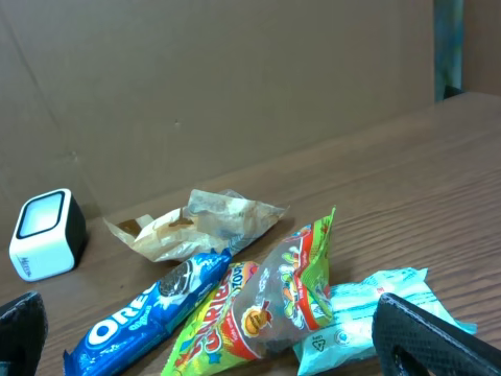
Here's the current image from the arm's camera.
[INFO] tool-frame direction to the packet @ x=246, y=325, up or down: down
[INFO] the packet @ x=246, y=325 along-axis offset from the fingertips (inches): 5
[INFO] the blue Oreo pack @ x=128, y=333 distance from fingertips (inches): 10
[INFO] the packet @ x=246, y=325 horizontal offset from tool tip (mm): right by 28
